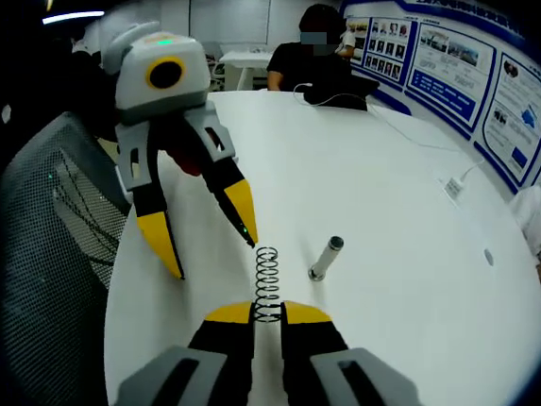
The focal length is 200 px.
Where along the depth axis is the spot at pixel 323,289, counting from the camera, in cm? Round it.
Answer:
17 centimeters
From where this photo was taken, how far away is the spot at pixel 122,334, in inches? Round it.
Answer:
4 inches
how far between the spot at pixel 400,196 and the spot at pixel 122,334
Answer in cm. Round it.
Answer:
40 centimeters
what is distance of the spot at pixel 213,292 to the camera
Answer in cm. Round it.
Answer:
16 centimeters
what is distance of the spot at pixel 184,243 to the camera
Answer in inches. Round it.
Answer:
8 inches
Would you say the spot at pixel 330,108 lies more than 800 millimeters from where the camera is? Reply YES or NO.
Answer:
NO
